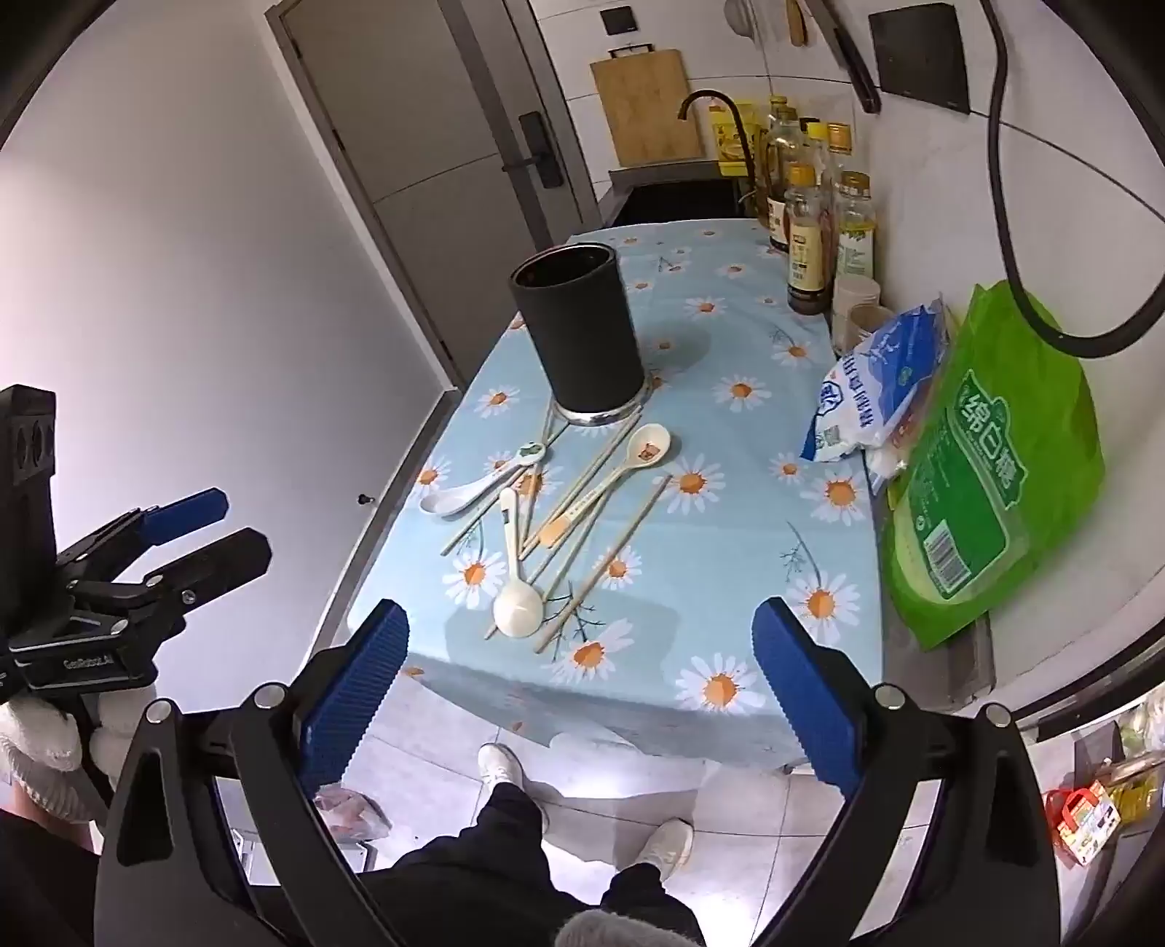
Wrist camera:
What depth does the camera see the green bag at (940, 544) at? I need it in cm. approximately 21.2 cm
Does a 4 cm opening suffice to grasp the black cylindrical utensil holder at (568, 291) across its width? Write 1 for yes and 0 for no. 0
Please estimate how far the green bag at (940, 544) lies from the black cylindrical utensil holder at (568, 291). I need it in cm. approximately 34.8 cm
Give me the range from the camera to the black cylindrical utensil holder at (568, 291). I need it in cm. approximately 36.3 cm
